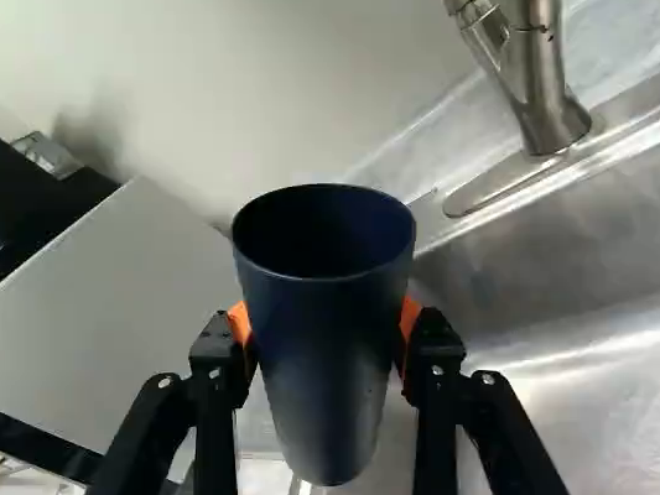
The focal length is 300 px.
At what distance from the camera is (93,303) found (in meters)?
0.360

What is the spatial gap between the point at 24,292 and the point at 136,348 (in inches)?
5.33

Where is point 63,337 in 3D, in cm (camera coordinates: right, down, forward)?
(-30.3, 10.2, 32.6)

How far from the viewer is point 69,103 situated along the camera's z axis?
1.617 feet

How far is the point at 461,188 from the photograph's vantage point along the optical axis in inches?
14.65

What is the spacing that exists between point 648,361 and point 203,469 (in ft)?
1.336

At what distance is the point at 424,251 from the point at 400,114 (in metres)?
0.191

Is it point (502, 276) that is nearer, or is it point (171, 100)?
point (502, 276)

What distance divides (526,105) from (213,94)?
405mm

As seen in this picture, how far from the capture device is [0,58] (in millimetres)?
459

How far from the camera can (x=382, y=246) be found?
0.134 m

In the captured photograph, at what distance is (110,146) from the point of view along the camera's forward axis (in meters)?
0.537

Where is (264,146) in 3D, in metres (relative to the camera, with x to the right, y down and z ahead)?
(-0.107, -0.164, 0.473)

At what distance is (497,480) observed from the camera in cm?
10.1

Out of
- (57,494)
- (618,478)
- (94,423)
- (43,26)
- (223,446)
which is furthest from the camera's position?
(57,494)

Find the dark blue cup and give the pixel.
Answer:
(332, 368)

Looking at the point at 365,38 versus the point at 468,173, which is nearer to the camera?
the point at 365,38

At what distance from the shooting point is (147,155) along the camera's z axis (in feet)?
1.745
